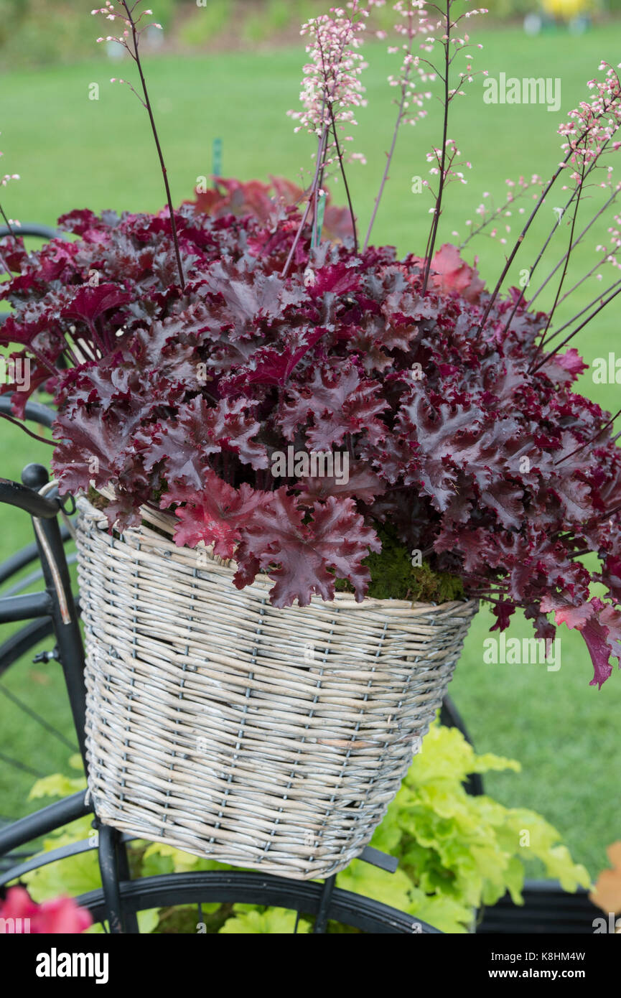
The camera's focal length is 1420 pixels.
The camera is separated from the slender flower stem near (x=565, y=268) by 4.4 ft.
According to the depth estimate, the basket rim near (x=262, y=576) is 4.1 ft from the camera.
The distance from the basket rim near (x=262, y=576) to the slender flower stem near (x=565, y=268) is 1.4 ft.
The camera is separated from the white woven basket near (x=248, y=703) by 4.2 ft.
